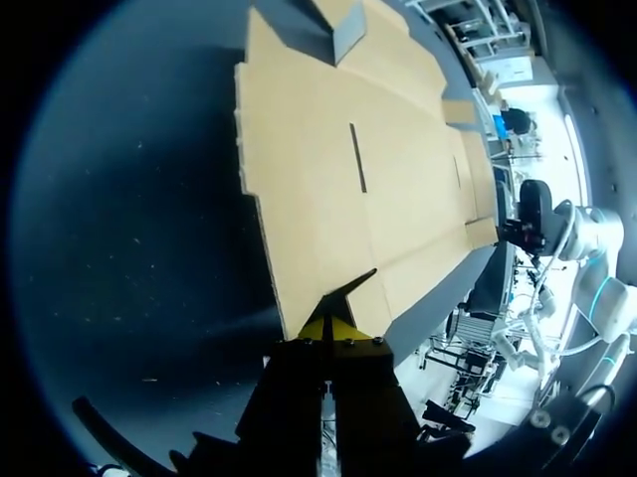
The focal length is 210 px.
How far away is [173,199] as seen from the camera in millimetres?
61

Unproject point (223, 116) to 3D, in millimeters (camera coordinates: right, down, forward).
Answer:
(-44, -55, 69)

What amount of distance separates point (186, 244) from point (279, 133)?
6.0 centimetres

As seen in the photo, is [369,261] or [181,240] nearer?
[181,240]

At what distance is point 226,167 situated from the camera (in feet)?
0.239

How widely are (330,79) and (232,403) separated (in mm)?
187

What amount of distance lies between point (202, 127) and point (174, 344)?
0.292ft

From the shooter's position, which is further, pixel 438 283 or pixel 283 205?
pixel 438 283

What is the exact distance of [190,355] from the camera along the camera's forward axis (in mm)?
64

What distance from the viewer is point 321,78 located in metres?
0.092

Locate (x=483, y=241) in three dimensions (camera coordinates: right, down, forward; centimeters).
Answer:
(21.3, -0.5, 22.8)

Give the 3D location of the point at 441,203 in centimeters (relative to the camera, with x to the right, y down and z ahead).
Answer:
(11.1, -4.1, 17.9)

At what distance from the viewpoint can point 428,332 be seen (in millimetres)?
187

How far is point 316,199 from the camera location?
0.309 feet

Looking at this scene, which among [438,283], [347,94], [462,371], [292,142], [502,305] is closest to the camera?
[292,142]

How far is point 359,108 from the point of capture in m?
0.111

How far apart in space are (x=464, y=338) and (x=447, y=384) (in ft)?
7.811

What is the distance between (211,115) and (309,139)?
0.047 meters

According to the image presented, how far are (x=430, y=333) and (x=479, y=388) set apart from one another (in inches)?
82.97

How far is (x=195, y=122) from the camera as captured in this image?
0.062 m

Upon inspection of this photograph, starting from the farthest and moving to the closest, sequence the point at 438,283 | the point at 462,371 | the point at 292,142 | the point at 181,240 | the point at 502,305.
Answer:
the point at 462,371
the point at 502,305
the point at 438,283
the point at 292,142
the point at 181,240

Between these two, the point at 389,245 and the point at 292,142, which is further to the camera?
the point at 389,245

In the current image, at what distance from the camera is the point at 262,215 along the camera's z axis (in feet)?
0.261
